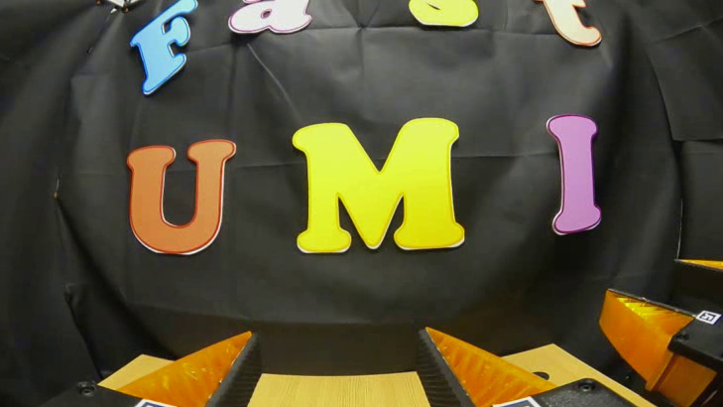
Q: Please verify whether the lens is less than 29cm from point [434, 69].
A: No
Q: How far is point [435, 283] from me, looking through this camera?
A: 57.9cm
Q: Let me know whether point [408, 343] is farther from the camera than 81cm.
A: No
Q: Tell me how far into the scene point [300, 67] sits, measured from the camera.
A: 61.1cm
